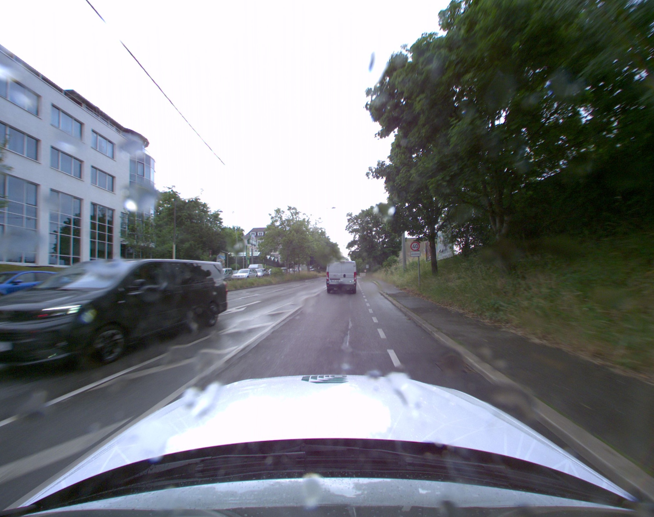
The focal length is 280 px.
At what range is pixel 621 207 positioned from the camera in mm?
8234

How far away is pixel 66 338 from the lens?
406cm

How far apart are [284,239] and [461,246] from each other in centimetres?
2458

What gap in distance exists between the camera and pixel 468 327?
6.70 meters

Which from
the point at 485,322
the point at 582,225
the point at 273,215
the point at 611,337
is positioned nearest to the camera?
the point at 611,337

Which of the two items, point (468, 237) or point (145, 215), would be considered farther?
point (145, 215)

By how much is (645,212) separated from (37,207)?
32492 millimetres

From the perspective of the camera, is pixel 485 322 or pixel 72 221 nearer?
pixel 485 322

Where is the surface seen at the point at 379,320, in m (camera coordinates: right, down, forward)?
(1.55, 1.82, 8.21)

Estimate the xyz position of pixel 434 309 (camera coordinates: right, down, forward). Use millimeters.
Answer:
(3715, 1760, 9689)

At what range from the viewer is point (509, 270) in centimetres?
988

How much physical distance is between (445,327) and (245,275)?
2520 cm

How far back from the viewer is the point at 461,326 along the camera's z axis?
672 centimetres

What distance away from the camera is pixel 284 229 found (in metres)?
42.6

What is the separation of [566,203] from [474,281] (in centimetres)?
347

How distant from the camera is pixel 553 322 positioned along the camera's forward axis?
5.54 metres

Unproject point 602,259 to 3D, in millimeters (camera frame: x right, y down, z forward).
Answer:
(6536, 37, 6766)

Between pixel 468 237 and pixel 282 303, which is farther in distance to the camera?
pixel 468 237

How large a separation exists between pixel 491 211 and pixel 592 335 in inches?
281

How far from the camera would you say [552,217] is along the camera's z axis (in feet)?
31.7

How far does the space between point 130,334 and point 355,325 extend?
16.6 feet

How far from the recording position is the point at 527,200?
11.4m

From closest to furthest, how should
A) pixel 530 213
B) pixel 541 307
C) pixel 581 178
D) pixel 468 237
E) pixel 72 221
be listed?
1. pixel 541 307
2. pixel 581 178
3. pixel 530 213
4. pixel 468 237
5. pixel 72 221
